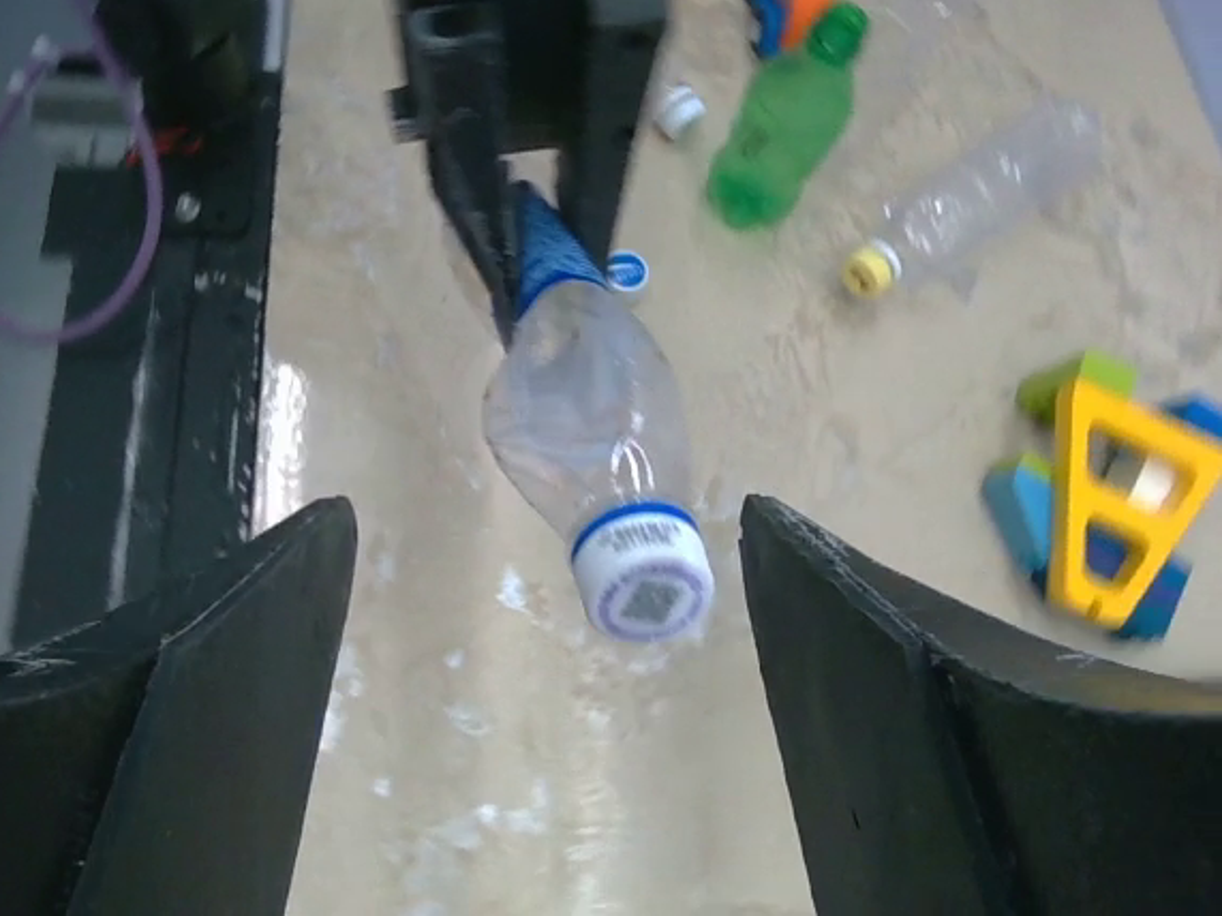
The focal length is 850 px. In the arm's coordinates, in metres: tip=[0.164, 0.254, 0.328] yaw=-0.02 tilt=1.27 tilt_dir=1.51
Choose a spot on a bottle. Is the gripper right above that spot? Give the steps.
Bottle: pixel (587, 435)
Spot straight below the gripper: (465, 678)
Gap right in the image ≈ 0.016 m
Gap up in the image ≈ 0.035 m
Image right, in the arm's axes = (cos(yaw), sin(yaw)) = (cos(-0.02), sin(-0.02)) = (1.000, -0.020)
Image up, in the arm's axes = (-sin(yaw), cos(yaw)) = (0.020, 1.000)
Move = gap right * image right + gap up * image up = 0.016 * (1.000, -0.020) + 0.035 * (0.020, 1.000) = (0.017, 0.035) m
Goal = tip + move = (0.164, 0.254) + (0.017, 0.035) = (0.181, 0.289) m
Length of the move = sqrt(0.017^2 + 0.035^2) = 0.039 m
Lined up (within 0.02 m)? 0.039 >= 0.02, so no
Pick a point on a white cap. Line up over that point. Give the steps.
White cap: pixel (638, 561)
Spot straight below the gripper: (465, 678)
Gap right in the image ≈ 0.023 m
Gap up in the image ≈ -0.002 m
Image right, in the arm's axes = (cos(yaw), sin(yaw)) = (cos(-0.02), sin(-0.02)) = (1.000, -0.020)
Image up, in the arm's axes = (-sin(yaw), cos(yaw)) = (0.020, 1.000)
Move = gap right * image right + gap up * image up = 0.023 * (1.000, -0.020) + (-0.002) * (0.020, 1.000) = (0.023, -0.002) m
Goal = tip + move = (0.164, 0.254) + (0.023, -0.002) = (0.187, 0.252) m
Length of the move = sqrt(0.023^2 + (-0.002)^2) = 0.023 m
Lined up to begin with (within 0.02 m)? 0.023 >= 0.02, so no
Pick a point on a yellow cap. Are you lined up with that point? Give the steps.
Yellow cap: pixel (867, 275)
Spot straight below the gripper: (465, 678)
Gap right in the image ≈ 0.230 m
Gap up in the image ≈ 0.234 m
Image right, in the arm's axes = (cos(yaw), sin(yaw)) = (cos(-0.02), sin(-0.02)) = (1.000, -0.020)
Image up, in the arm's axes = (-sin(yaw), cos(yaw)) = (0.020, 1.000)
Move = gap right * image right + gap up * image up = 0.230 * (1.000, -0.020) + 0.234 * (0.020, 1.000) = (0.235, 0.229) m
Goal = tip + move = (0.164, 0.254) + (0.235, 0.229) = (0.399, 0.483) m
Length of the move = sqrt(0.235^2 + 0.229^2) = 0.328 m
Lined up (within 0.02 m)? 0.328 >= 0.02, so no
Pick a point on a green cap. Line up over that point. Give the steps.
Green cap: pixel (839, 33)
Spot straight below the gripper: (465, 678)
Gap right in the image ≈ 0.168 m
Gap up in the image ≈ 0.300 m
Image right, in the arm's axes = (cos(yaw), sin(yaw)) = (cos(-0.02), sin(-0.02)) = (1.000, -0.020)
Image up, in the arm's axes = (-sin(yaw), cos(yaw)) = (0.020, 1.000)
Move = gap right * image right + gap up * image up = 0.168 * (1.000, -0.020) + 0.300 * (0.020, 1.000) = (0.174, 0.297) m
Goal = tip + move = (0.164, 0.254) + (0.174, 0.297) = (0.338, 0.551) m
Length of the move = sqrt(0.174^2 + 0.297^2) = 0.344 m
Lined up to begin with (within 0.02 m)? 0.344 >= 0.02, so no
